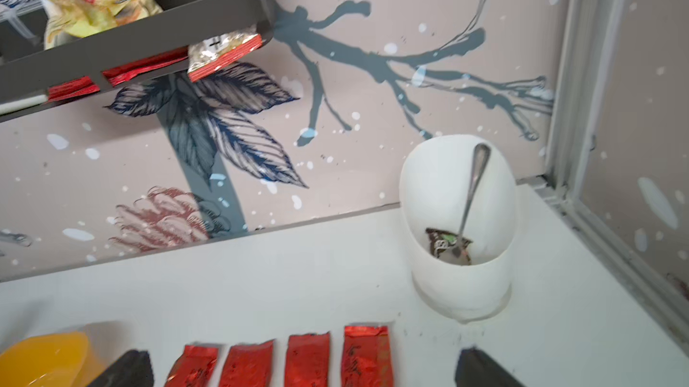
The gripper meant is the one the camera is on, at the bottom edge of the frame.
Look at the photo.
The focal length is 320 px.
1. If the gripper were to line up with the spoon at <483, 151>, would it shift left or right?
Right
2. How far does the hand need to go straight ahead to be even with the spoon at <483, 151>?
274 millimeters
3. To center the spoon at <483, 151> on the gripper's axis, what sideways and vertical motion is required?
200 millimeters to the right, then 45 millimeters down
